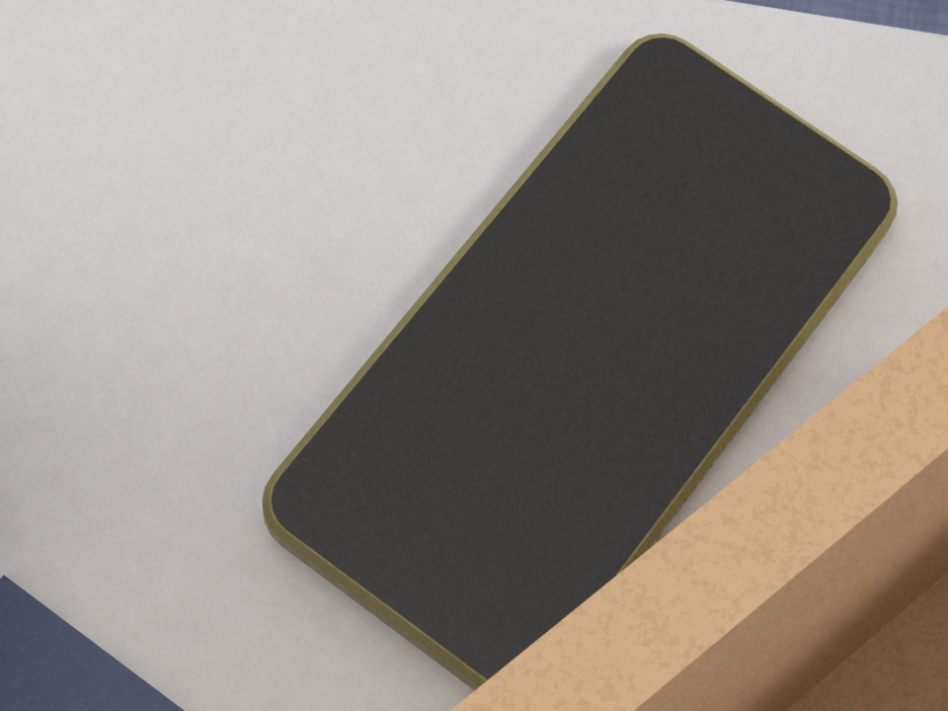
The phone near column 580, row 359 — depth, in cm?
Close to 50.5 centimetres.

At what distance from the camera does the spot at pixel column 740, row 175 appear, in cm?
52.4 centimetres or so.

Q: distance between the spot at pixel column 909, row 403 and the phone near column 580, row 359, in cm?
Straight line: 23.0 centimetres.

How far is the spot at pixel column 740, row 175 located from the spot at pixel column 461, row 446, in cm?
roughly 9.1 centimetres

